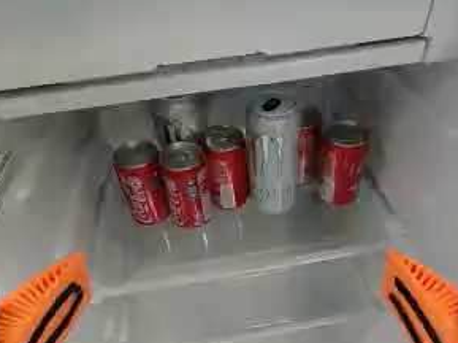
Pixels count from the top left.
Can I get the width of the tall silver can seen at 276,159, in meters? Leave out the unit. 0.055
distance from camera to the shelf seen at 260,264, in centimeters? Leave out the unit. 46.0
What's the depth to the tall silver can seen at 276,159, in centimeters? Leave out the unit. 43.7
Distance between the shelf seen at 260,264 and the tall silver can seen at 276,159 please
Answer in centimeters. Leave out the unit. 12.9
